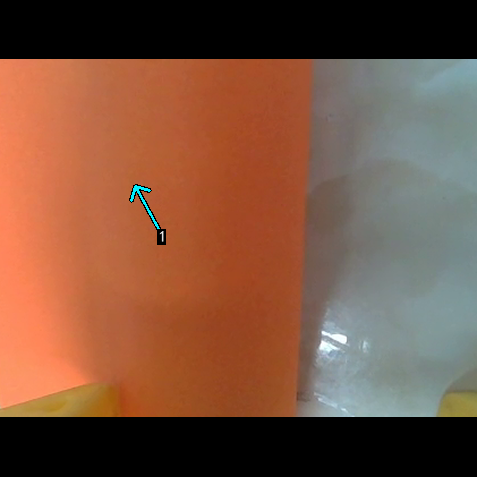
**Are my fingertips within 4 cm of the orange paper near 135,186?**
nope

